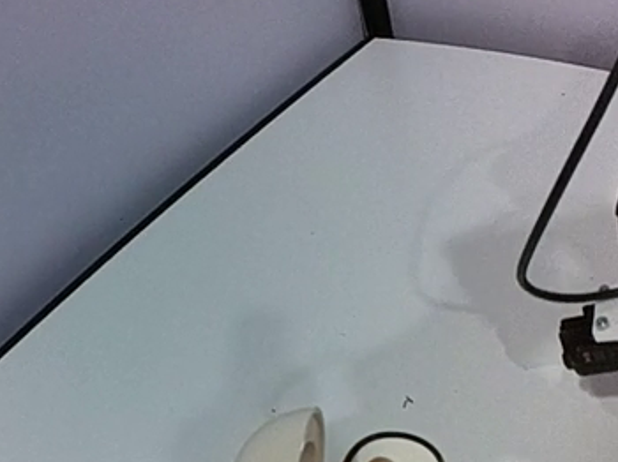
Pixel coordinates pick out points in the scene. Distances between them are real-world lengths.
Query: Let me check the distance from the point at (226, 134) to the point at (359, 7). No need to be exact.
Result: 32 cm.
Query: Pick the nearer of the point at (585, 265) and the point at (491, 425).
Result: The point at (491, 425).
Query: Measure the straight-line distance from the point at (491, 425) to the point at (332, 383). No need to be exact.
Result: 12 cm.
